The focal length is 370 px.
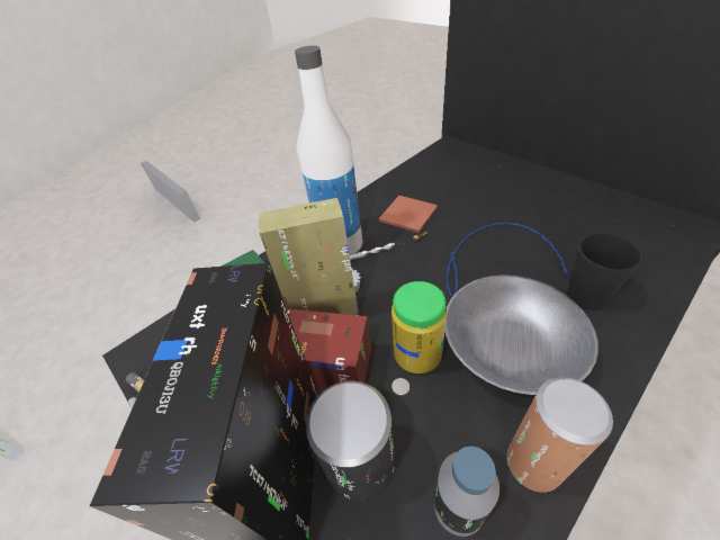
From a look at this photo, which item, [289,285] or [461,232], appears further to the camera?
[461,232]

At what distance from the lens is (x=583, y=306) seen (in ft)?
1.641

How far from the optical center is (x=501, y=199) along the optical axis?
689 millimetres

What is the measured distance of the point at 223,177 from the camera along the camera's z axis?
2626 millimetres

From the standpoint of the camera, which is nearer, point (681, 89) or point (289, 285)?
point (289, 285)

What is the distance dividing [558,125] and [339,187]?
1.499ft

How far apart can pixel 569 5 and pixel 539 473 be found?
66.5 cm

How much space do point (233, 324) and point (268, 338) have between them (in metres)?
0.034

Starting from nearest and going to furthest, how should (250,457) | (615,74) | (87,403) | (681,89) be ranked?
(250,457), (681,89), (615,74), (87,403)

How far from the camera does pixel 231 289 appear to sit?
0.888 feet

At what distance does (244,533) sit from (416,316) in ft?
0.763

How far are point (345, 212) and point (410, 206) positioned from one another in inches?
6.99

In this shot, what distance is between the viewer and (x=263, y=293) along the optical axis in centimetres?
27.1

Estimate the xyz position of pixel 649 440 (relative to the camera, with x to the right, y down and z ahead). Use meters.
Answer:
(0.929, 0.547, 1.190)

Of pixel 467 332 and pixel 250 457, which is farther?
pixel 467 332

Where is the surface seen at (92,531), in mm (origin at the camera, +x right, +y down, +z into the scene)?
(-834, 816, 1159)

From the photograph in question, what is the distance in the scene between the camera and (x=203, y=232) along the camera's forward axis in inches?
86.37

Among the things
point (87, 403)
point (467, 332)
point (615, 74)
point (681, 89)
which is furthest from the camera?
point (87, 403)

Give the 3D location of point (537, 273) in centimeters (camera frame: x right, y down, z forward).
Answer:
(26.5, 0.6, 55.5)

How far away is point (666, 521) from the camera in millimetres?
1042

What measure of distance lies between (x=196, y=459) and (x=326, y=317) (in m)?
0.263

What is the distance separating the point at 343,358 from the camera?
40.4 centimetres

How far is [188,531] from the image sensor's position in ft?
0.730
